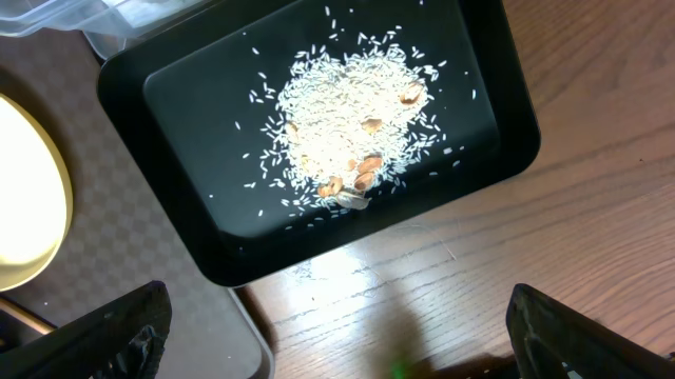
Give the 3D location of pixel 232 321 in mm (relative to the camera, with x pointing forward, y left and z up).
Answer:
(322, 96, -126)

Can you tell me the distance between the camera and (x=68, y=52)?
0.259m

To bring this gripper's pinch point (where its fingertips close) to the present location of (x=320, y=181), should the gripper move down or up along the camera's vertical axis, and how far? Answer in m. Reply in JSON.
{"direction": "up", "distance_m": 0.040}

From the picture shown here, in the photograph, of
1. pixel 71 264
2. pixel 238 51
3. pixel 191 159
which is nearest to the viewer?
pixel 238 51

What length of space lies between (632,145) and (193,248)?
1.197 feet

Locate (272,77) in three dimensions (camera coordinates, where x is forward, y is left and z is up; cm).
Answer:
(26.3, 4.8, 8.5)

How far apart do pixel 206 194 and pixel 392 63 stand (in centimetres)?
18.5

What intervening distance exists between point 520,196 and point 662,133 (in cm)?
12.1

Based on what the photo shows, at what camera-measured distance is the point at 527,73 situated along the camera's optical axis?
0.868 ft

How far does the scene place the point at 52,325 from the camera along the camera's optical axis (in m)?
0.324

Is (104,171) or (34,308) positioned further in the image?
(34,308)

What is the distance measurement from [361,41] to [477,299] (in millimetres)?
249

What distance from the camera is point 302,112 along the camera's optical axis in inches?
10.60

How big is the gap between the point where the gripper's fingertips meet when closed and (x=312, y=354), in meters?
0.272

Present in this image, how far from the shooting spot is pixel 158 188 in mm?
255

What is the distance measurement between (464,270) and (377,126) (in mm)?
154

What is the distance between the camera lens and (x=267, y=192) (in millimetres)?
288

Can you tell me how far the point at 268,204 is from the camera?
29.1cm

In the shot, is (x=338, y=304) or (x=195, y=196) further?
(x=338, y=304)

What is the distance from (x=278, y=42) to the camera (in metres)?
0.257

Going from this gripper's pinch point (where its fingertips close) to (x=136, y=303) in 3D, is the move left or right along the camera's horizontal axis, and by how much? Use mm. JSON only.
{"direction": "left", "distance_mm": 51}

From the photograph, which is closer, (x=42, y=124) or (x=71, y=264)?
(x=42, y=124)

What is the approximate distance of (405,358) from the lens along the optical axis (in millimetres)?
335

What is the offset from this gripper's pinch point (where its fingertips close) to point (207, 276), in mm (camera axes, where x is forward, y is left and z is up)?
(170, 98, -34)

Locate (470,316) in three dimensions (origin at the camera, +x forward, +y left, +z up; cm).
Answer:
(32.2, -12.9, -12.2)

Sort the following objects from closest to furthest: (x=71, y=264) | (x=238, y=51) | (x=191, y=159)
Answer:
(x=238, y=51), (x=191, y=159), (x=71, y=264)
